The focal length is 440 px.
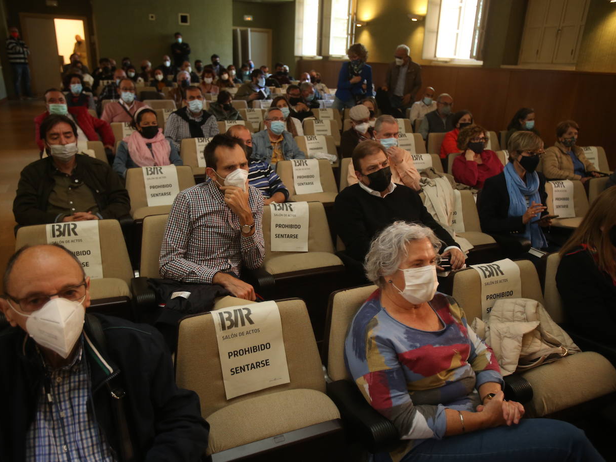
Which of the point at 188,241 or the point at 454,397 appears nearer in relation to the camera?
the point at 454,397

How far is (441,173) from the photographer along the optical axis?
4.00m

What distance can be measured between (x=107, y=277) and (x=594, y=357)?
225cm

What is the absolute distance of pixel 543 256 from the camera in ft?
7.11

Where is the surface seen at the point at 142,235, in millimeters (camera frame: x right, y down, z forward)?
(-829, 24, 2202)

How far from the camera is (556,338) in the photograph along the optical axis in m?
1.82

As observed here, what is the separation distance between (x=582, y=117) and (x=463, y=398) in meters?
6.78

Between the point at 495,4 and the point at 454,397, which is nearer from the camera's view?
the point at 454,397

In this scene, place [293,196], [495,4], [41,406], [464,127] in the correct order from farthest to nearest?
1. [495,4]
2. [464,127]
3. [293,196]
4. [41,406]

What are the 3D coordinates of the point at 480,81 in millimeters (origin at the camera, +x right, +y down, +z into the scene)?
(3389, -2937, 8599)

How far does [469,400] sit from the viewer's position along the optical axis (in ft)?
5.03

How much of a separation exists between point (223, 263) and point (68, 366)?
1.07 metres

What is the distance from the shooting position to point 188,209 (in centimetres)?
211

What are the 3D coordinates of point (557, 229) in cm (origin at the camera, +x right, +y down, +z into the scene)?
(195, -1, 342)

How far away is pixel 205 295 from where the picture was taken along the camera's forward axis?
1.94m

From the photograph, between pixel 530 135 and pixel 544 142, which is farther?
pixel 544 142

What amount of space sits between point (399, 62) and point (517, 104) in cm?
240

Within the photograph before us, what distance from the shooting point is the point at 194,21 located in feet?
50.8

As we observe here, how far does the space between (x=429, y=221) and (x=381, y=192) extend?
38cm

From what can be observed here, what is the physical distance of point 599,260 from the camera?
196 cm

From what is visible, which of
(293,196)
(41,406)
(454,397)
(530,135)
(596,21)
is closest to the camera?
(41,406)

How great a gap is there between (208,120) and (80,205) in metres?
2.26

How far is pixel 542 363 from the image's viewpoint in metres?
1.76
